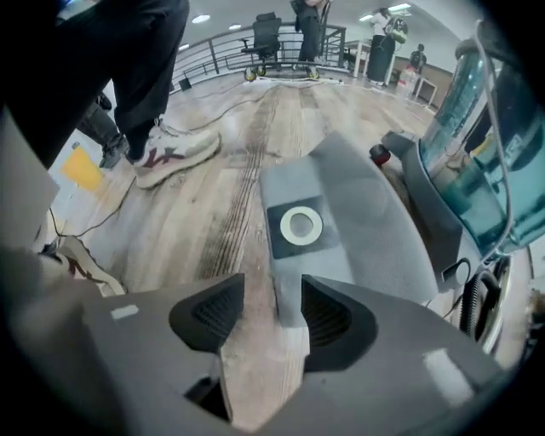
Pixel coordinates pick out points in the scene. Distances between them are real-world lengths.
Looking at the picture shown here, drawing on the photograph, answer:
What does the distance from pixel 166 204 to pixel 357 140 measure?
55.5 cm

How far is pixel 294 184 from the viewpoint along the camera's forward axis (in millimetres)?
239

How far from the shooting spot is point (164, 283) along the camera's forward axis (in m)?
0.173

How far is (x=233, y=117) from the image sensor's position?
17.91 inches

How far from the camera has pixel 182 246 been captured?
204mm

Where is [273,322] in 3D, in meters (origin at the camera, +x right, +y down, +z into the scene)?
(-0.001, 0.157, 0.146)

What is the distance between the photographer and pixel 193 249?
7.93 inches

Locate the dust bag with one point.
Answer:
(358, 204)

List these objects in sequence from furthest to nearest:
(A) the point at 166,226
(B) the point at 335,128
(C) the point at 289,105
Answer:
(C) the point at 289,105 → (B) the point at 335,128 → (A) the point at 166,226

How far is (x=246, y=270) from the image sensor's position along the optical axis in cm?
18.3

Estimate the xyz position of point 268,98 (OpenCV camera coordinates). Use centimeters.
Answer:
(-3.0, -60.2, 55.8)

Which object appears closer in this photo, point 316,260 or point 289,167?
point 316,260

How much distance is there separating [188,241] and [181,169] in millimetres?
217

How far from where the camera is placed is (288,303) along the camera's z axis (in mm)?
156

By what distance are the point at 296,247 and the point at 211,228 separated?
0.152m

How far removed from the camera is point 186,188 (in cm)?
26.9

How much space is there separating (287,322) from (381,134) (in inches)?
24.68

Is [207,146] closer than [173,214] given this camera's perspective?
No
